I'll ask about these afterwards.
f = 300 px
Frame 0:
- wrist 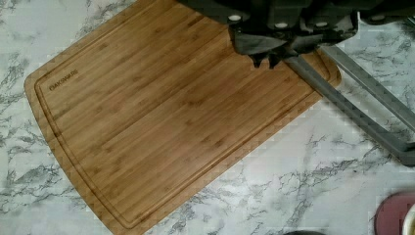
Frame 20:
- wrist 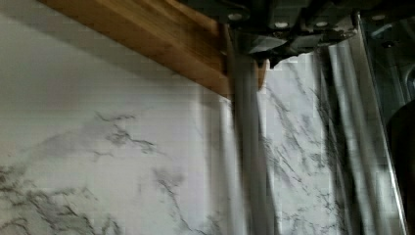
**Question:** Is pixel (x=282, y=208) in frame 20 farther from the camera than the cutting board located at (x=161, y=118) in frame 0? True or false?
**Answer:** False.

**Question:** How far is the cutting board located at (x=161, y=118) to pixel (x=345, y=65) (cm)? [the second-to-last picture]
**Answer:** 29.2

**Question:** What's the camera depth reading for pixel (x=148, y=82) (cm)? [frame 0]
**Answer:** 45.5

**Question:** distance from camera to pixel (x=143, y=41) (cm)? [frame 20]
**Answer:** 15.2

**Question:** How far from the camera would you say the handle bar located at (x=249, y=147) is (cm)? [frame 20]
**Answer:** 15.4

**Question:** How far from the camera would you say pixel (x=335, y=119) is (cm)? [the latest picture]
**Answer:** 34.1

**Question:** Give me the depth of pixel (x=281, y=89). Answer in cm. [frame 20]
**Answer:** 26.8

